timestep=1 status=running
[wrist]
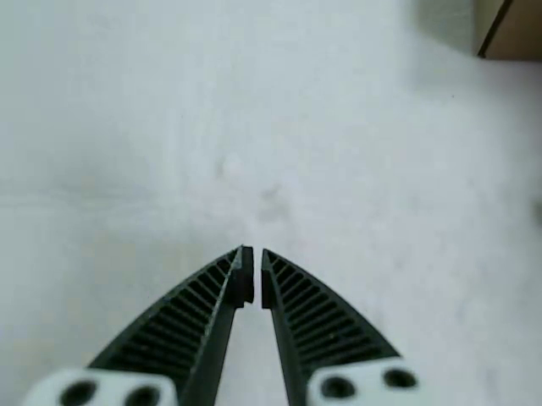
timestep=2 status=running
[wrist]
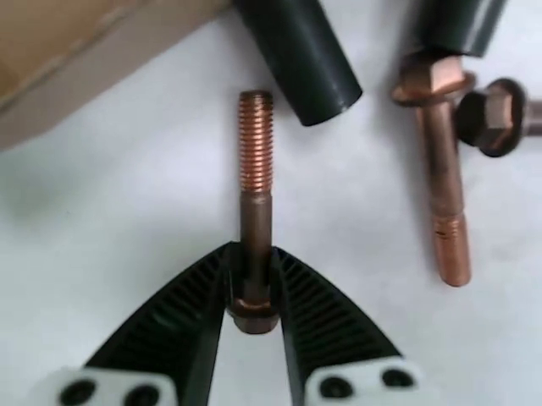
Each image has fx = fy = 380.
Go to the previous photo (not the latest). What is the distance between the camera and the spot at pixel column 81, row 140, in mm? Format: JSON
{"answer_mm": 208}
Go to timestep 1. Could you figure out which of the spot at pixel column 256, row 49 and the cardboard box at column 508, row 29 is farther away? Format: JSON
{"answer": "spot at pixel column 256, row 49"}
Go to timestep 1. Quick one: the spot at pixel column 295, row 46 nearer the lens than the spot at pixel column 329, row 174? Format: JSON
{"answer": false}
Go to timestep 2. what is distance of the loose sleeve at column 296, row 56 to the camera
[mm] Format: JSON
{"answer_mm": 98}
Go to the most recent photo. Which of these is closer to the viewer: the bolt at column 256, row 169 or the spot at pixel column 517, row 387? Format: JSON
{"answer": "bolt at column 256, row 169"}
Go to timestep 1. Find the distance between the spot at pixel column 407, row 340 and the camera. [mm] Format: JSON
{"answer_mm": 151}
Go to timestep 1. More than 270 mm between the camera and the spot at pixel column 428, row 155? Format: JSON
{"answer": false}
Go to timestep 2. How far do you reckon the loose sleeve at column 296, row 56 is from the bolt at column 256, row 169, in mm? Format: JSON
{"answer_mm": 35}
